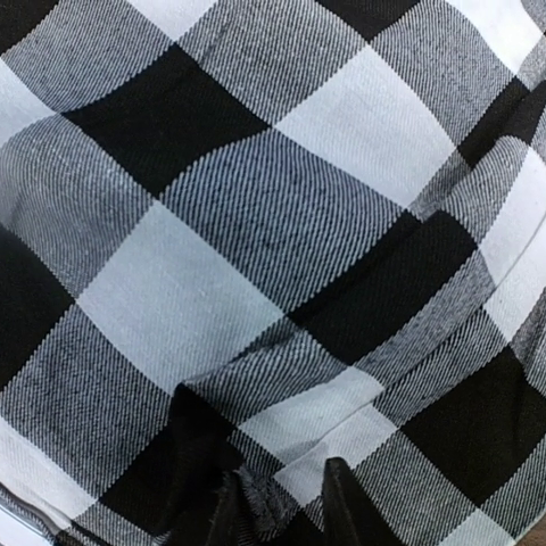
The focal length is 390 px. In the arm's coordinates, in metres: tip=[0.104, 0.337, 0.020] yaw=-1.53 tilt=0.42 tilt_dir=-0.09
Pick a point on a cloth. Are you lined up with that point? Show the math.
Cloth: pixel (271, 272)
Spot straight below the gripper: (280, 466)
Offset right in the picture ≈ -0.002 m
Offset up in the picture ≈ 0.054 m
Picture right, in the arm's axes = (cos(yaw), sin(yaw)) = (cos(-1.53), sin(-1.53)) = (0.041, -0.999)
Picture up, in the arm's axes = (-sin(yaw), cos(yaw)) = (0.999, 0.041)
Move = offset right × picture right + offset up × picture up = -0.002 × (0.041, -0.999) + 0.054 × (0.999, 0.041) = (0.054, 0.004) m
Target = tip + move = (0.104, 0.337) + (0.054, 0.004) = (0.158, 0.341) m
Length of the move = √(0.054² + 0.004²) = 0.054 m
Lined up (within 0.02 m)? 0.054 ≥ 0.02, so no
